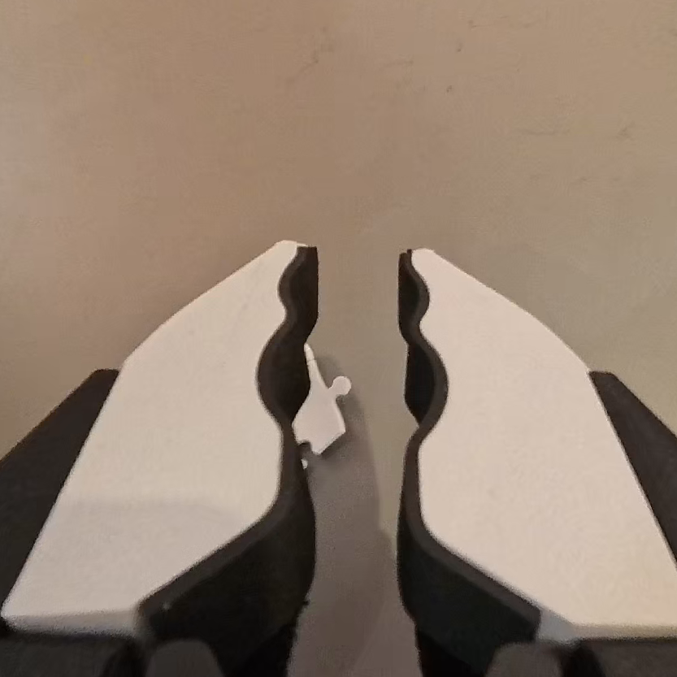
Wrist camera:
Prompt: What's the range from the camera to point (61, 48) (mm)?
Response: The camera is 261 millimetres from point (61, 48).

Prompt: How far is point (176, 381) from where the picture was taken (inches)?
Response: Maybe 3.6 inches.

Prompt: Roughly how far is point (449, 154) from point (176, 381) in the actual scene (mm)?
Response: 162 millimetres

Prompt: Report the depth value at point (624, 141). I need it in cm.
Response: The camera is 21.9 centimetres from point (624, 141).

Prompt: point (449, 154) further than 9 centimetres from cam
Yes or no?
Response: Yes

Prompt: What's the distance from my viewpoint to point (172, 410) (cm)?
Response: I'd say 8.7 centimetres.

